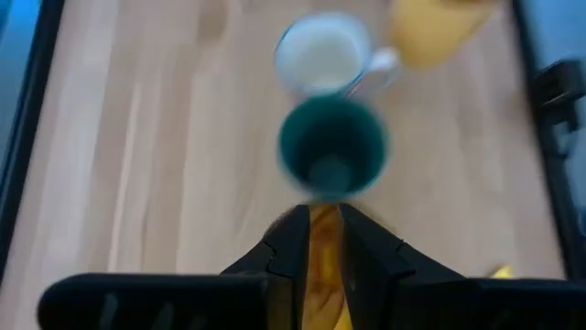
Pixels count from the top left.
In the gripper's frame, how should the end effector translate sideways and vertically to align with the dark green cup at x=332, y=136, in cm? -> Right by 2.8 centimeters and down by 2.0 centimeters
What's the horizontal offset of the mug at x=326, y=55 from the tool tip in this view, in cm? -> Right by 1.9 centimeters
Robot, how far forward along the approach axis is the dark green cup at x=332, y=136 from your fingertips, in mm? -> 209 millimeters
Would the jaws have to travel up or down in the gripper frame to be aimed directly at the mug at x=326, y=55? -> Up
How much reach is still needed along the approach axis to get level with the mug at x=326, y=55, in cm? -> 20.8 centimeters
